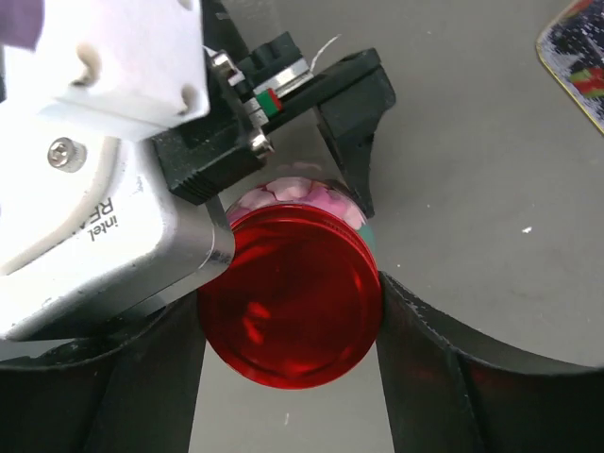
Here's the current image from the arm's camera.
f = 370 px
Please say distance from gripper finger tip until the red lid. In mm, please. -> 28
